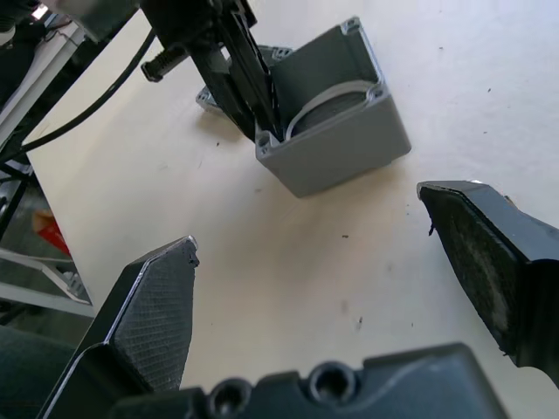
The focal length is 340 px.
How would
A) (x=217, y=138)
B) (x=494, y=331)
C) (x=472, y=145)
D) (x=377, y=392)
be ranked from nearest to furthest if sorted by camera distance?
(x=377, y=392), (x=494, y=331), (x=472, y=145), (x=217, y=138)

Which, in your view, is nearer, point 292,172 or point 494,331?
point 494,331

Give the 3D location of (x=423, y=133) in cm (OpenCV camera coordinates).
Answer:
(7.1, -3.6, 16.7)

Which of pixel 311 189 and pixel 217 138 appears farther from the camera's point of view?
pixel 217 138

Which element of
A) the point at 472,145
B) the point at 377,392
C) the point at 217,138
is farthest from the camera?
the point at 217,138

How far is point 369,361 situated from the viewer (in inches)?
2.36

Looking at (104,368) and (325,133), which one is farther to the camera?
(325,133)

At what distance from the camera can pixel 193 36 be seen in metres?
0.171

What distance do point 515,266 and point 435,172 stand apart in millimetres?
97

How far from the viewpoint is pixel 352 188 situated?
175 millimetres

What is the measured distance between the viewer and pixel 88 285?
0.285 meters

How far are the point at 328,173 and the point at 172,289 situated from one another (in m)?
0.107

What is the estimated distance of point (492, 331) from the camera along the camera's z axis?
0.247ft

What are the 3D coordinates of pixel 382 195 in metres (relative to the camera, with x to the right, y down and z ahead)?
(0.050, -0.006, 0.163)

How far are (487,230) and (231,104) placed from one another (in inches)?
5.81

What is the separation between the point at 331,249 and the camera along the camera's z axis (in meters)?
0.163

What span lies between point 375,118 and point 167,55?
0.116 m

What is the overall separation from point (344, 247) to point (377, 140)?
0.051 meters

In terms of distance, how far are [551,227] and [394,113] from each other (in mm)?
88

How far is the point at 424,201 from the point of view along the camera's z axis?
0.343 ft

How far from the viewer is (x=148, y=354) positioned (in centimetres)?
7.2

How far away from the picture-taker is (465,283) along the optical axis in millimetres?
85

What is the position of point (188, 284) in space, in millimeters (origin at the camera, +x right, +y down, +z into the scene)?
(-26, 22, 98)
